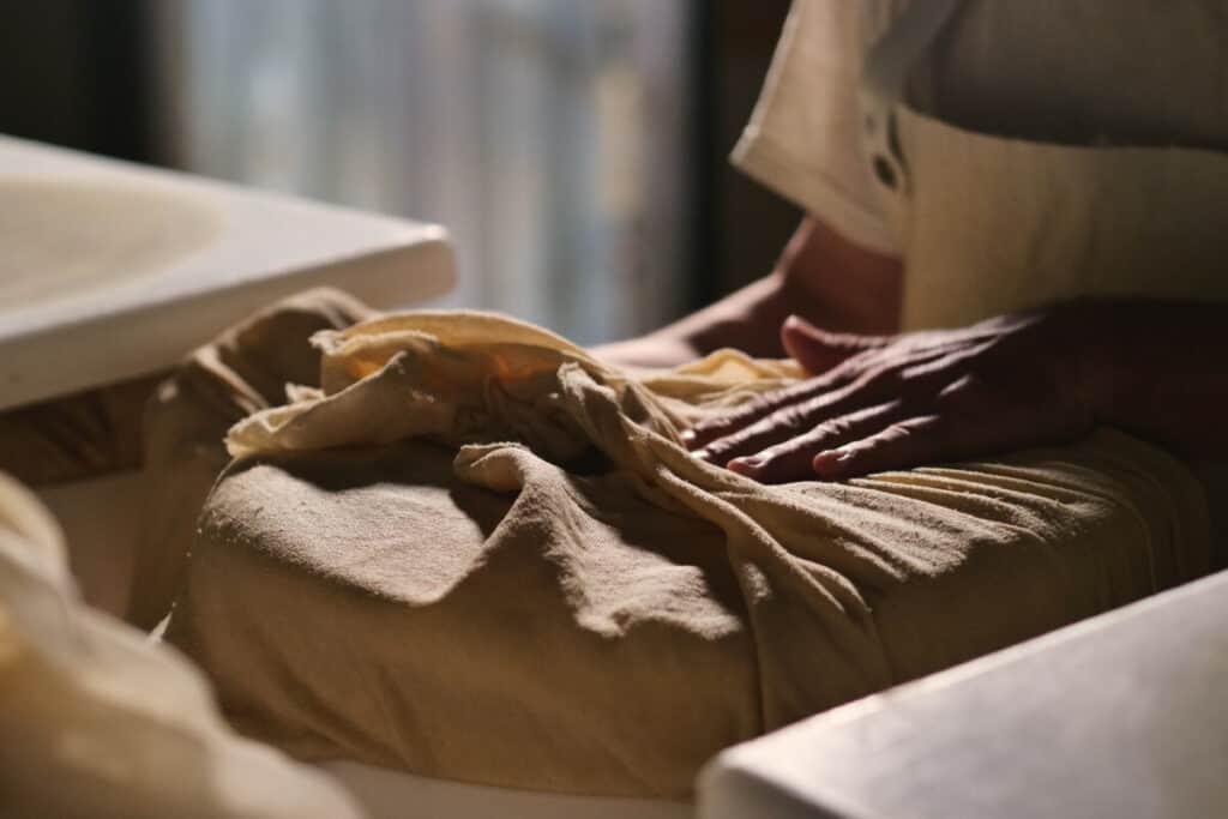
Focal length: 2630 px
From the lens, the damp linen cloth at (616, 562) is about 40 in away.
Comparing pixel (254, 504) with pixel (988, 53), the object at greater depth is pixel (988, 53).
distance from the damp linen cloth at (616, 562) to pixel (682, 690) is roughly 3 in
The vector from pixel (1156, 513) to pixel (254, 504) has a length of 15 in.
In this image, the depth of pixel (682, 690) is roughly 38 in.
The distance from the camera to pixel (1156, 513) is 43 in.
